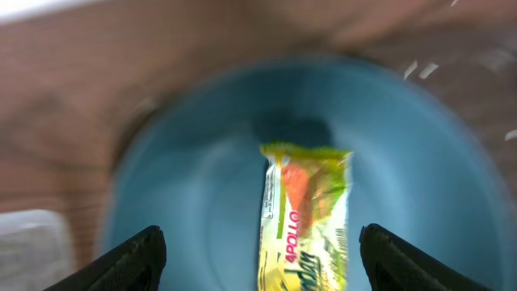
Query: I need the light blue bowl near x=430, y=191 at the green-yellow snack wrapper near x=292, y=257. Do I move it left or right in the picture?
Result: Left.
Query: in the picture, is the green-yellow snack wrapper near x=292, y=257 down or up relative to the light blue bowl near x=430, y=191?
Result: Down.
